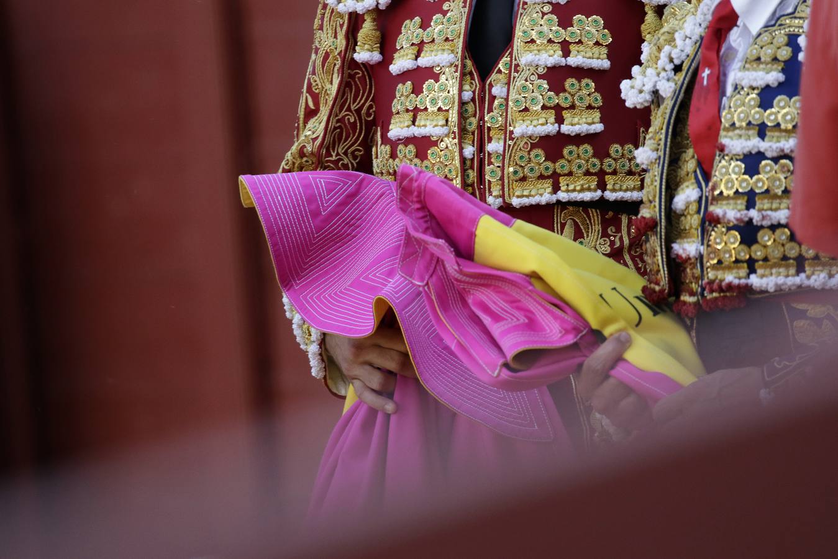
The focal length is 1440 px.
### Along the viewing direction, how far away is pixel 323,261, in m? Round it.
About 1.65 m

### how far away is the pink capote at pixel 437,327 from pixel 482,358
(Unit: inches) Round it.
About 4 in

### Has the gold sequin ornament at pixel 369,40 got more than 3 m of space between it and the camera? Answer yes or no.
No

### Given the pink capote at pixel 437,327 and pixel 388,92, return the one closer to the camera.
The pink capote at pixel 437,327

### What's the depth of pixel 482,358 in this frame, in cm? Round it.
About 134 cm

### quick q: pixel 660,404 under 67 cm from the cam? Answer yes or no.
No

